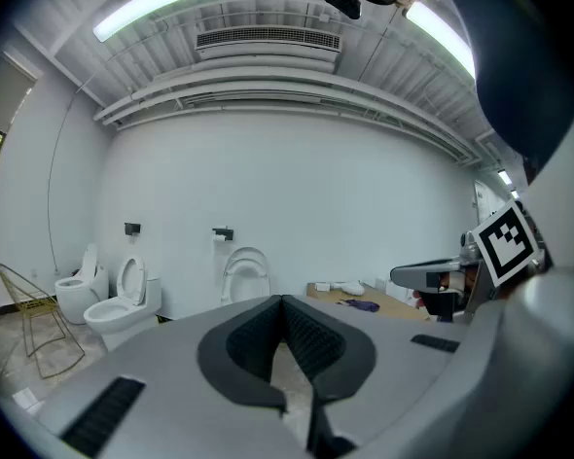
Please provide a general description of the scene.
The photo shows a white-walled room with toilets along the left and back, and a wire-framed chair at the far left. A dark two-fingered gripper is in the foreground, and a brown surface holding several items is to the right. Pipes, a vent and bright strip lights are visible overhead, and a black-and-white square marker is at the right.
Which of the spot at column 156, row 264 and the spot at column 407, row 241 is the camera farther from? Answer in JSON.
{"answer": "spot at column 407, row 241"}
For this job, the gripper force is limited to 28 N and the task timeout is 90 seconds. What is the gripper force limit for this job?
28 N
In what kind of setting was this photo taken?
An indoor room with several toilets
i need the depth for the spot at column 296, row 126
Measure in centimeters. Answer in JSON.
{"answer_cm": 142}
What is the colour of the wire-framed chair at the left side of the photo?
Gold
